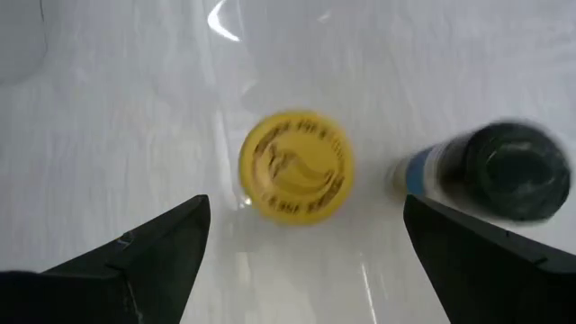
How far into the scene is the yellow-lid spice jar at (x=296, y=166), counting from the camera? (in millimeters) 117 millimeters
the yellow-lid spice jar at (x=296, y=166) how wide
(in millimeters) 47 millimeters
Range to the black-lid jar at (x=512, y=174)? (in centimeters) 12.0 centimeters
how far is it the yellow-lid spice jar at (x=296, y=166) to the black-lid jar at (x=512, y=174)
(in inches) 3.5 inches
